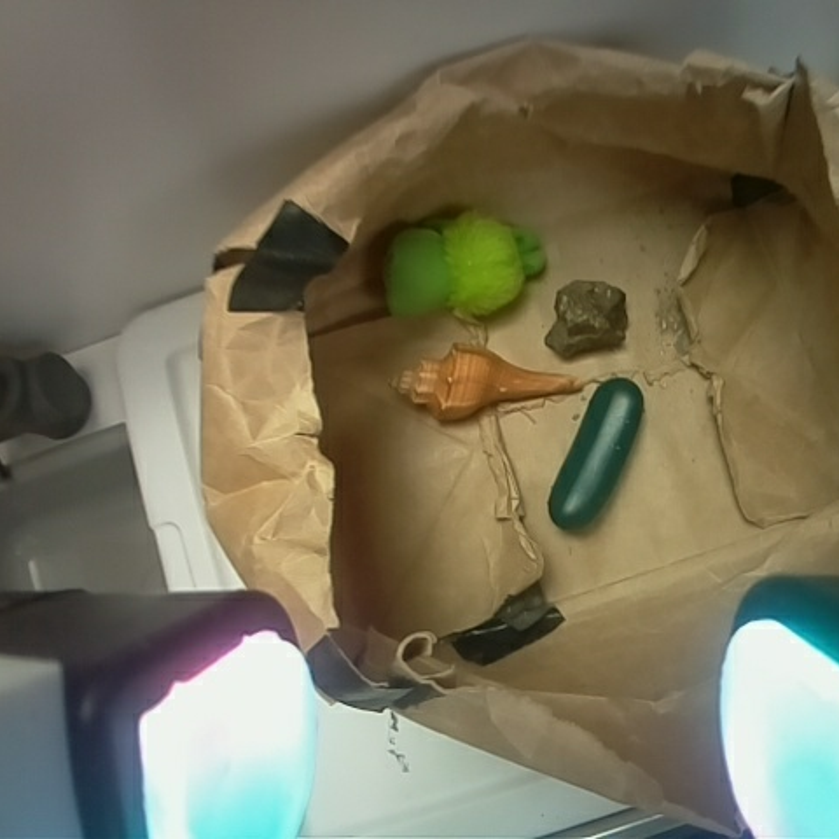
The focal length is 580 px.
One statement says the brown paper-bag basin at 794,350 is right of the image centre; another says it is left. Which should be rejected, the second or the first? the second
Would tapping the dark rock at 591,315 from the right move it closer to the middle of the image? yes
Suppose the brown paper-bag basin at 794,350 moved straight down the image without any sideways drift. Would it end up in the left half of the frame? no
